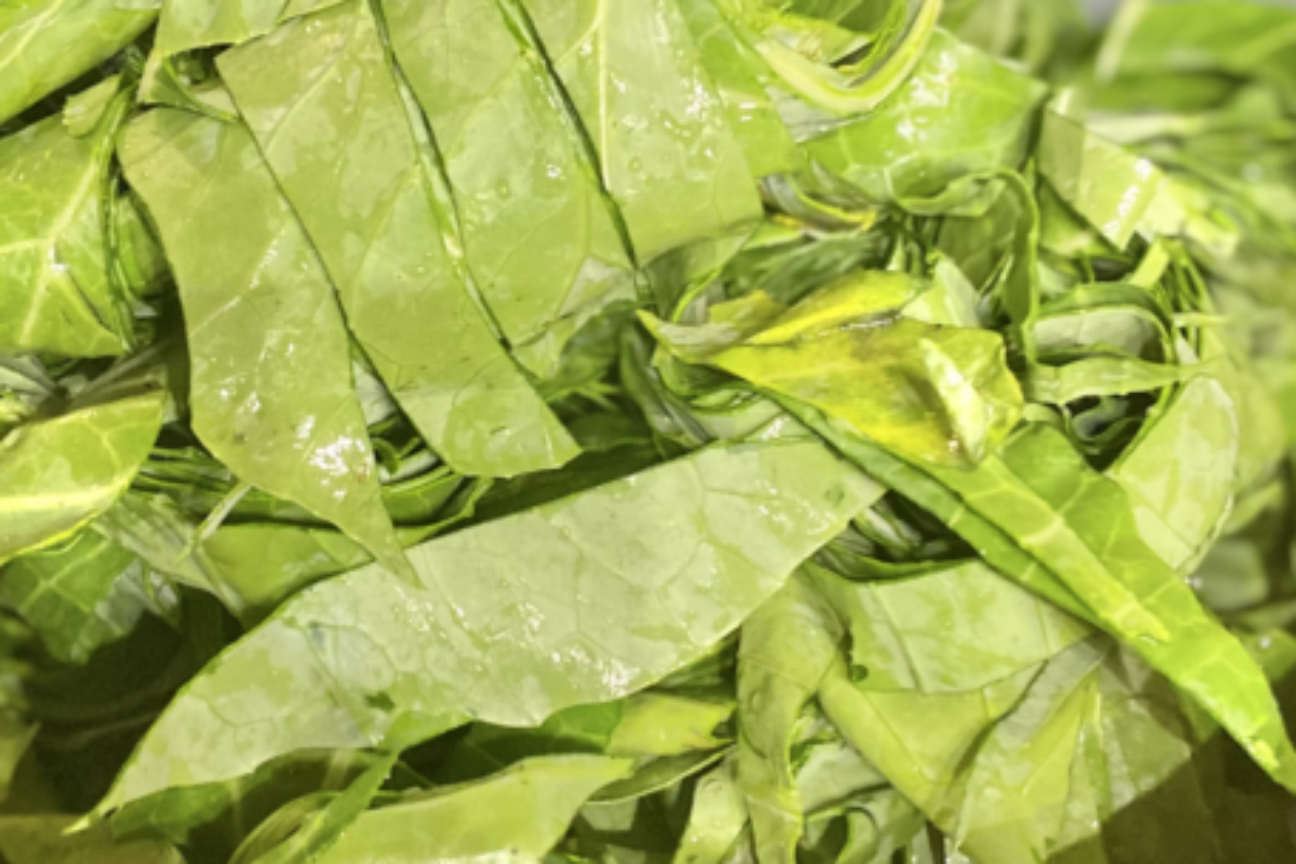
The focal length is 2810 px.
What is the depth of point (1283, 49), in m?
0.424
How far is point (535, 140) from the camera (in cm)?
33.2
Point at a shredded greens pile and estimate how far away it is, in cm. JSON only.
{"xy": [564, 422], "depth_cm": 35.9}
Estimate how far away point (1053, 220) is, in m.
0.363
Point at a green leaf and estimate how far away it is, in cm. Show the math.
Position in the image: (476, 606)
Endpoints: (115, 780), (868, 484)
Apparent size = √((868 - 115)² + (780 - 484)²) = 809 px
Physical size ≈ 9.5 cm
Depth = focal length · physical size / apparent size = 2810 · 9.5 / 809 = 33.0 cm
